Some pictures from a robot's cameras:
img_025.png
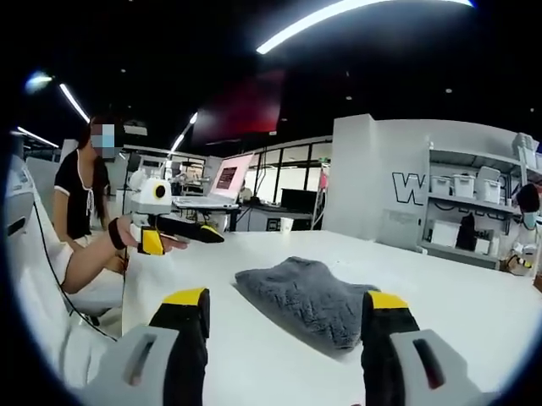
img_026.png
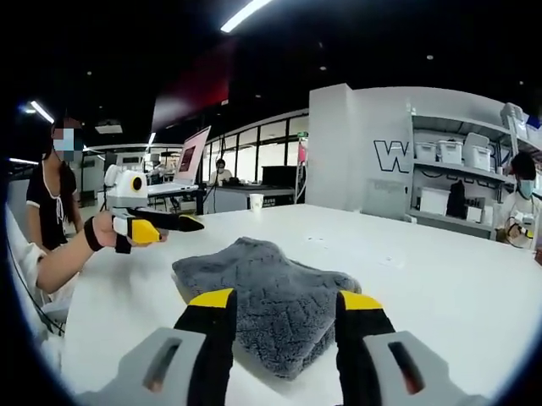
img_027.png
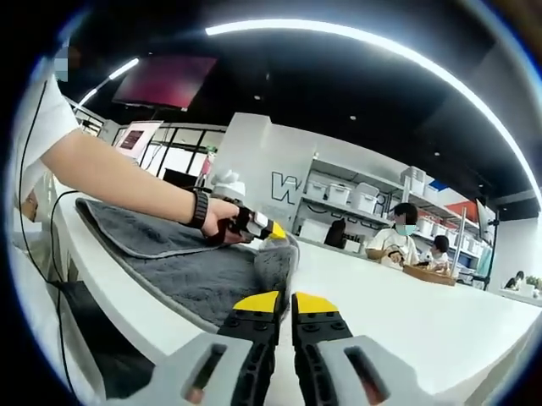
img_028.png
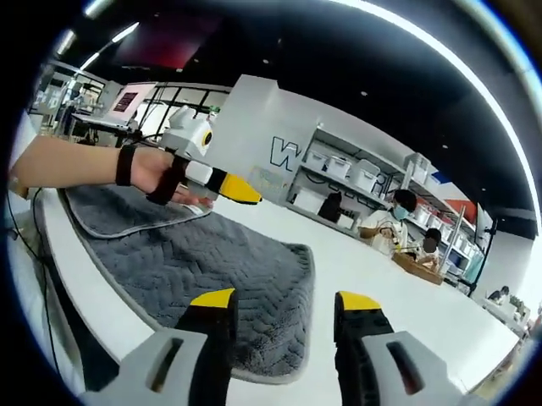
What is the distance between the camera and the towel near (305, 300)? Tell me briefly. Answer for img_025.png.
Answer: 23.1 cm from the camera.
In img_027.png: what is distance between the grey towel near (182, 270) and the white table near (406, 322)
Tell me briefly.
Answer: Roughly 31.8 cm in a straight line.
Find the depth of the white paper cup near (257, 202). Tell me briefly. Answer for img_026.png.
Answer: Estimated at 85.5 cm.
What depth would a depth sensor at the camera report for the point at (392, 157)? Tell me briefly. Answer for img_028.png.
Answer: Around 265.3 cm.
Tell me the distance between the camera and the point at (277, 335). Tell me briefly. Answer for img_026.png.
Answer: I'd say 12.2 cm.
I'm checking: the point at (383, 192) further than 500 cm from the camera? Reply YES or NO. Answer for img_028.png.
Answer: NO.
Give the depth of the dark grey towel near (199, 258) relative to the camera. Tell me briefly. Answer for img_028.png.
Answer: The depth is 20.7 cm.
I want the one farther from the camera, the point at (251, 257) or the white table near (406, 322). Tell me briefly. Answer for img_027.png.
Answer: The point at (251, 257) is deeper.
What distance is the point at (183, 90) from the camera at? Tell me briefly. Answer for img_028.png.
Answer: About 329.6 cm.
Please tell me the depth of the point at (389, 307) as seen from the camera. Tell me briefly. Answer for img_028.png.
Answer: Estimated at 27.3 cm.
